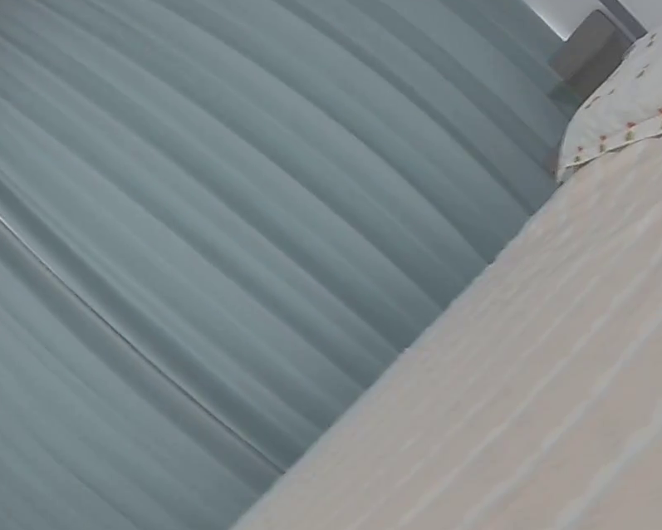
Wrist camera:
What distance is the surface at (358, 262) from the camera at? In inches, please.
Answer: 52.3 in
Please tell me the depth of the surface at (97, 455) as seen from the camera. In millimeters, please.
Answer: 1440 mm
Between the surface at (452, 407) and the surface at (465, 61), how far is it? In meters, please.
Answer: 1.170 m
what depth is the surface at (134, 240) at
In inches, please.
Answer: 55.7 in
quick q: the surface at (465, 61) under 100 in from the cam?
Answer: Yes
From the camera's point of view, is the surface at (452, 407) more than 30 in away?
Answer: No
